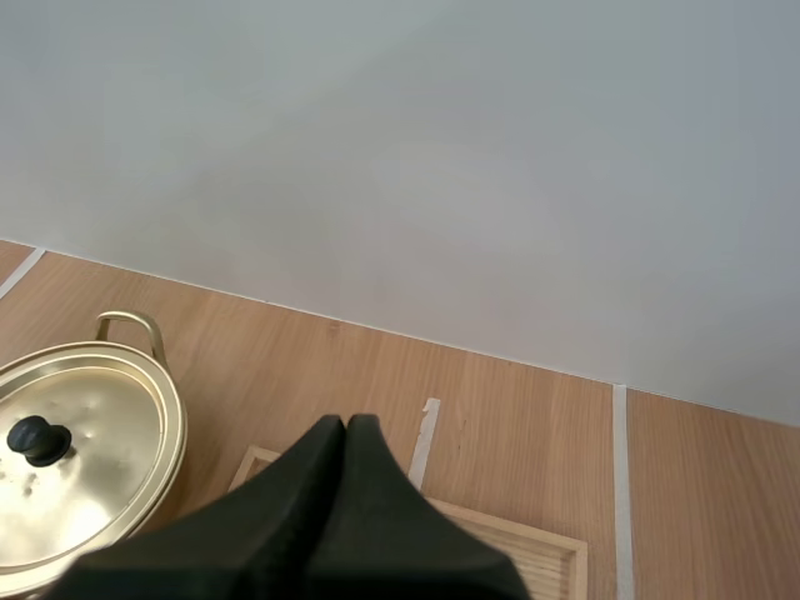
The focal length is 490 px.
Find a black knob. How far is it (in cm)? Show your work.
Position in the image: (34, 438)
Opposite edges: (17, 422), (62, 456)
Span in the image = sqrt((62 - 17)^2 + (456 - 422)^2) = 56 px
Actual span: about 3.4 cm
Depth = focal length * actual span / span in the image = 490 * 3.4 / 56 = 29.8 cm
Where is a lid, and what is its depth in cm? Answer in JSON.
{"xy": [93, 418], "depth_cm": 33.3}
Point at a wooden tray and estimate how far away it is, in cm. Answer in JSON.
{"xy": [551, 561], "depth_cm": 34.7}
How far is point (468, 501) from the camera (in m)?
0.38
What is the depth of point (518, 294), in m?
0.39
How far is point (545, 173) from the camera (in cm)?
29.7
